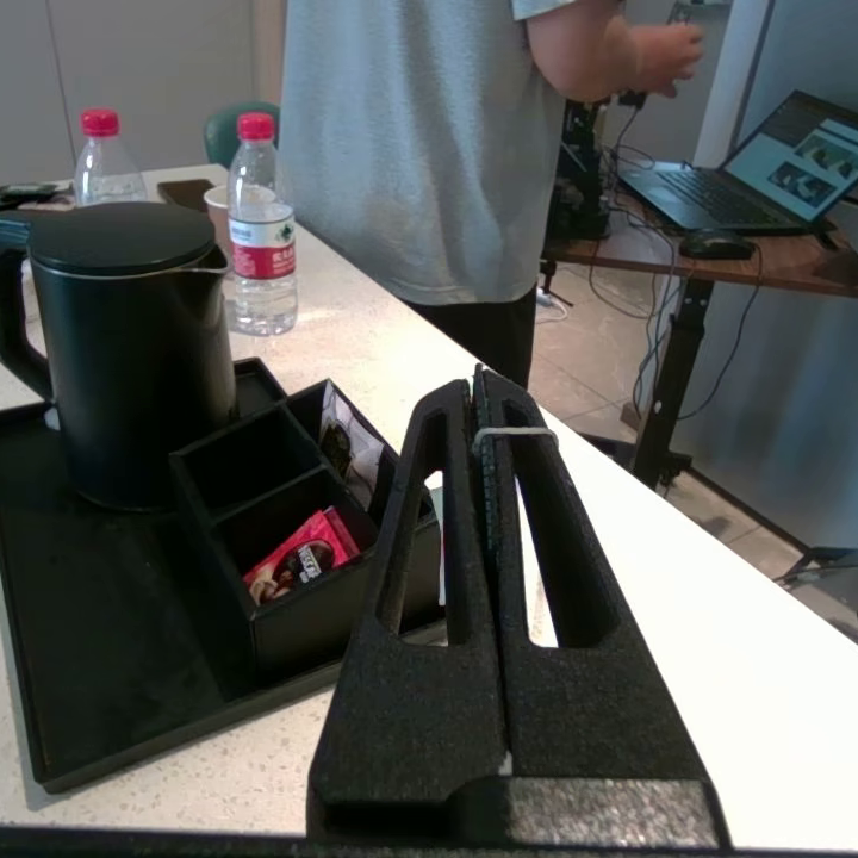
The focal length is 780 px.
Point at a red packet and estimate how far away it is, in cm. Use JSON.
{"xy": [319, 546], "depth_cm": 46.9}
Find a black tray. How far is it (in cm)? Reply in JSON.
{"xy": [140, 677], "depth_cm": 44.6}
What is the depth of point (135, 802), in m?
0.387
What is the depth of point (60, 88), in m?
1.736
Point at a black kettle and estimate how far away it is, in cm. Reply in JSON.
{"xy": [129, 263], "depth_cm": 47.7}
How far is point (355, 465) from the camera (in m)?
0.500
